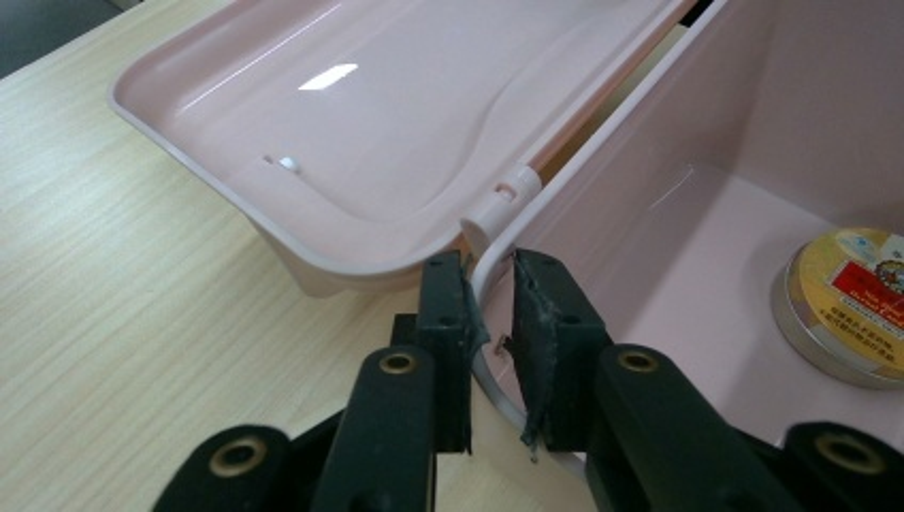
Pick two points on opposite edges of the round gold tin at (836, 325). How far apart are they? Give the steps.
Physical span: about 7.4 cm
Edge pixels: (836, 229), (836, 378)
Span in the image = 378 - 229 = 149 px
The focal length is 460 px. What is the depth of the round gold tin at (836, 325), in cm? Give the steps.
Depth = focal length * physical span / span in the image = 460 * 7.4 / 149 = 22.8 cm
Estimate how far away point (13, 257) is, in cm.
25.8
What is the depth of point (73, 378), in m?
0.223
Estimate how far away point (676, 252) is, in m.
0.248
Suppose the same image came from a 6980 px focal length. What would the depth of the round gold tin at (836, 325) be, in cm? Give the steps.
Depth = focal length * physical span / span in the image = 6980 * 7.4 / 149 = 346.7 cm
